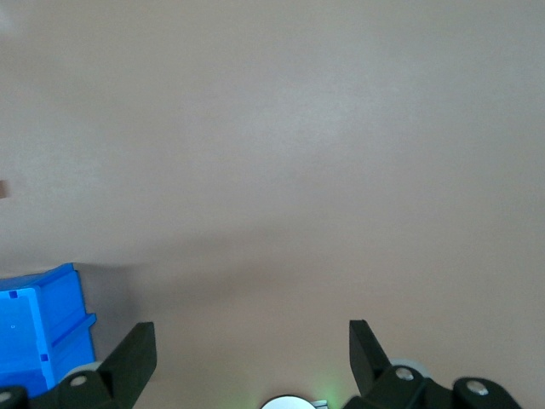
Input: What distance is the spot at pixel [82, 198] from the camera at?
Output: Around 67.3 centimetres.
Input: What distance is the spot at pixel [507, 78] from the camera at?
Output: Around 63.8 centimetres.
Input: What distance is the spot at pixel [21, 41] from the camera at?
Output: Around 63.4 centimetres.
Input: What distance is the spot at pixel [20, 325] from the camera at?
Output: Around 68.9 centimetres.
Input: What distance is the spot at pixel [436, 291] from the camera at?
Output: Around 69.4 centimetres.
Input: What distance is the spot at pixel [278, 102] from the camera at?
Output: Around 64.6 centimetres.
